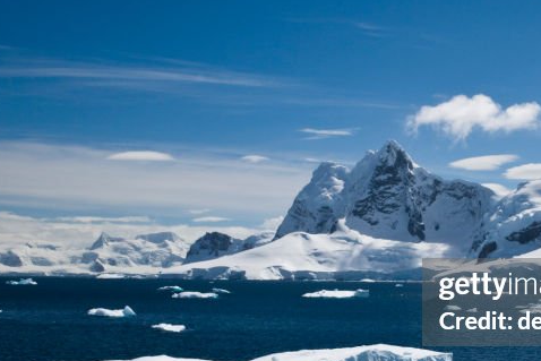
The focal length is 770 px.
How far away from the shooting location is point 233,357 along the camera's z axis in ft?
231

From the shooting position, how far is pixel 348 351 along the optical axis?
51.3 metres

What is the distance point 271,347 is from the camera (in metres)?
79.3

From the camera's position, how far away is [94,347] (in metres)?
76.5

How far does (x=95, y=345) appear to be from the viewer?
3093 inches

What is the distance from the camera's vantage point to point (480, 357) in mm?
72332

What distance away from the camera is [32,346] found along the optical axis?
76150 millimetres

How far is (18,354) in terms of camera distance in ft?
227
